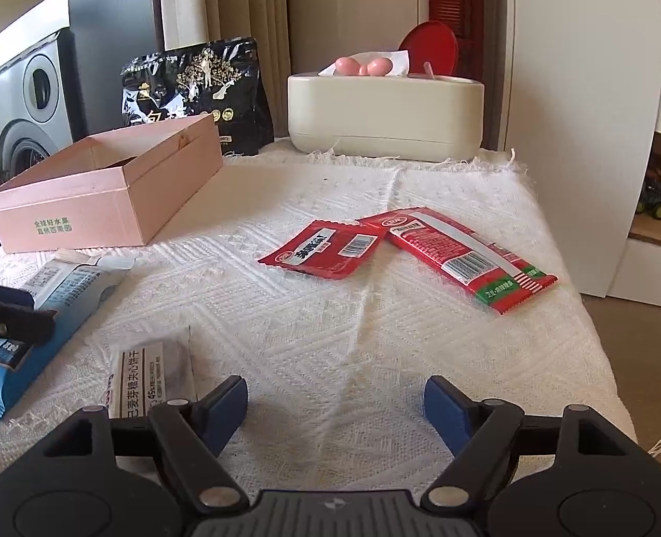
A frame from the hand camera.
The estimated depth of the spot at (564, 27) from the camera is 67.6 cm.
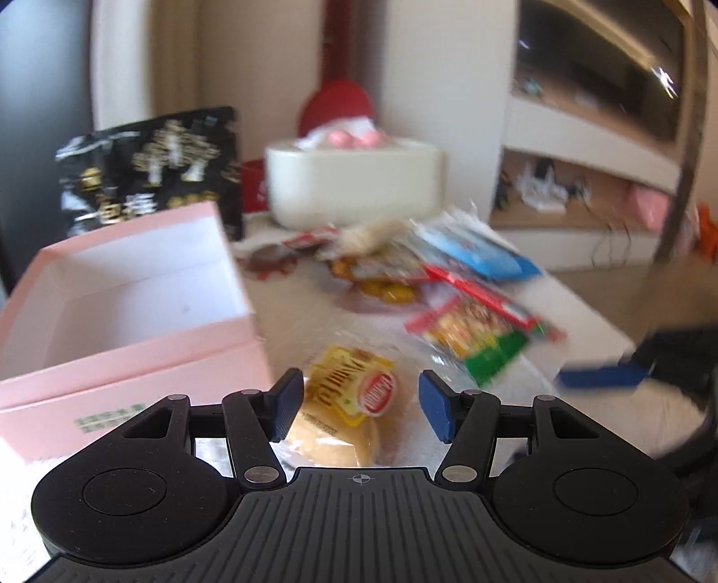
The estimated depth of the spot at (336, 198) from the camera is 38.1 cm.
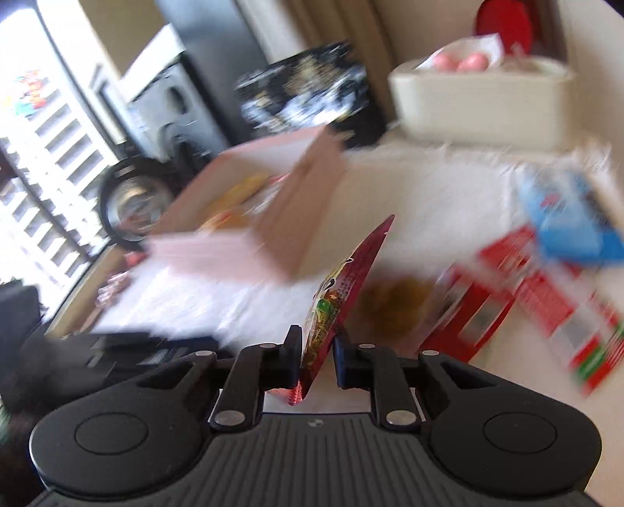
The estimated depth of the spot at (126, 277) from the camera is 160.0 cm.
